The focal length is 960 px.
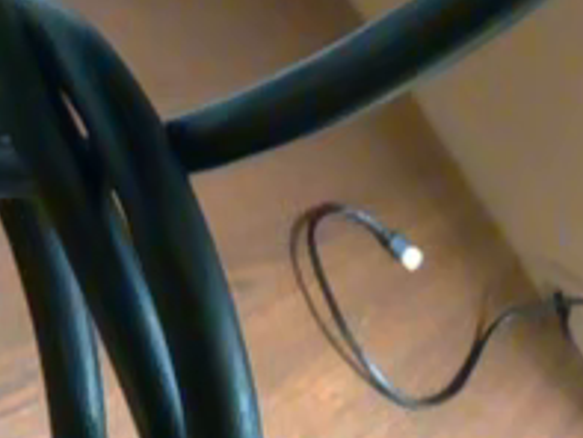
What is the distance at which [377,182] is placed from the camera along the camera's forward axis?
82.5cm

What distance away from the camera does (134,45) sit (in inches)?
26.83

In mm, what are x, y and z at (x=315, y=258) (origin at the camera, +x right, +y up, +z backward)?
(16, -28, -712)

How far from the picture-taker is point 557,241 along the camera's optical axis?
36.08 inches

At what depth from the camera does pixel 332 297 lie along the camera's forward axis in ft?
2.312

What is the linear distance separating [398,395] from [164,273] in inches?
24.96

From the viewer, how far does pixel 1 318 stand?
495 mm

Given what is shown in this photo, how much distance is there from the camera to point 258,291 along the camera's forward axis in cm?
65.1

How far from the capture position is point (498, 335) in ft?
2.779

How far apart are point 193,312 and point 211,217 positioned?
0.564 m

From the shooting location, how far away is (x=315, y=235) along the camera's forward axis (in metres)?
0.726

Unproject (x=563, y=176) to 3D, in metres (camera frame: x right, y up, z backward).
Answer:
(0.247, 0.040, -0.897)

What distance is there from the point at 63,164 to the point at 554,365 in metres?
0.850

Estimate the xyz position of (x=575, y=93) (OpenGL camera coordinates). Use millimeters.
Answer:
(252, 114, -872)

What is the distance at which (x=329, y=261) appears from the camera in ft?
2.377
